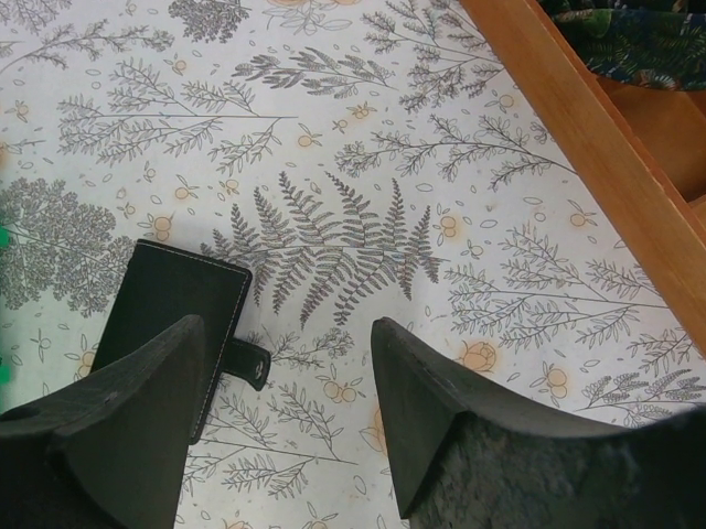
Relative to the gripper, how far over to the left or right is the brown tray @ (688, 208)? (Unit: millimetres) 203 millimetres right.
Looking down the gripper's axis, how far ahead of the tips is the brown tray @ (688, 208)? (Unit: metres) Approximately 0.095 metres.
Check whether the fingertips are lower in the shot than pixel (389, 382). No.
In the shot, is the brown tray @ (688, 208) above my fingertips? Yes.
